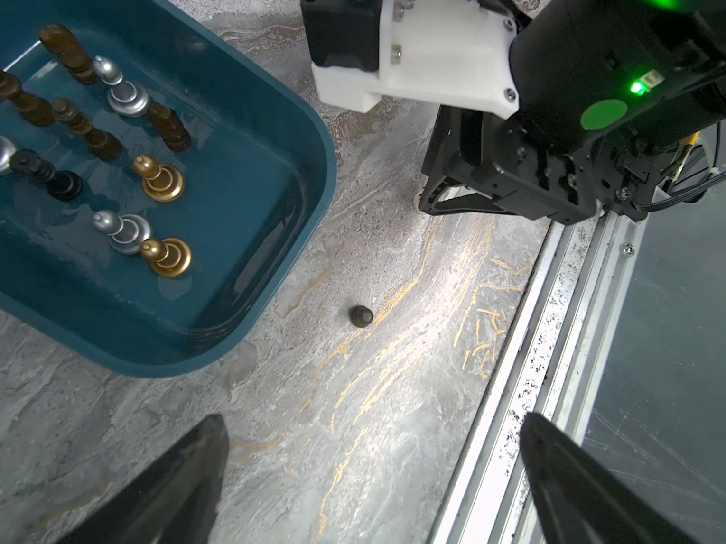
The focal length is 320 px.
the golden pawn at (x=163, y=182) in-plane gripper correction (inches; count left and down as positive) = (+5.5, -1.3)
the golden pawn at (x=163, y=182) distance from viewpoint (inches) = 8.3
gripper advance to level with the silver pawn at (x=129, y=97) (inches) = 6.9
